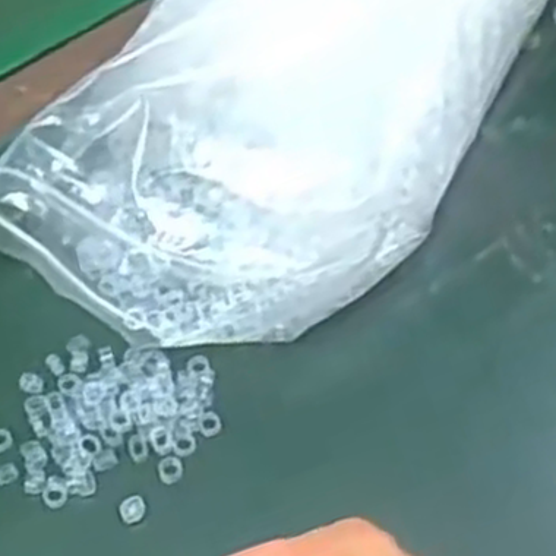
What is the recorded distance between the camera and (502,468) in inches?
16.80

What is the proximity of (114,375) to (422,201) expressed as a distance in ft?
0.50

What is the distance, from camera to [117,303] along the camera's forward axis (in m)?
0.46

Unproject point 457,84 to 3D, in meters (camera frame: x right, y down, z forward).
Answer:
(0.079, -0.086, 0.490)

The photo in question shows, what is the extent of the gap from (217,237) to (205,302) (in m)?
0.03

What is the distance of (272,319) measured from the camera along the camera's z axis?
0.45m

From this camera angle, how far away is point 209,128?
0.50 metres

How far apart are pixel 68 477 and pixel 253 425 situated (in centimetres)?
7.8

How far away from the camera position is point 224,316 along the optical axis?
0.46m

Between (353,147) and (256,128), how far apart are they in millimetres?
45

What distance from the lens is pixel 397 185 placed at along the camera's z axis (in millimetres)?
477

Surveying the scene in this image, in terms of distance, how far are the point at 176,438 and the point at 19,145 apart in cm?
14.0

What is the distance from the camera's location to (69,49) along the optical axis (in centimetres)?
59.7

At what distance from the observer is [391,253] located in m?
0.47

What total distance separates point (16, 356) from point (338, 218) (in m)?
0.15

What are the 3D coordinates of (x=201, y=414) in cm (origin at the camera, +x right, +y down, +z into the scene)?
(-3.1, 5.6, 43.5)

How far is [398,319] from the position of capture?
0.47 meters

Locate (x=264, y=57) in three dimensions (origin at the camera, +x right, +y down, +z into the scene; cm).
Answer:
(-0.7, -10.1, 49.9)
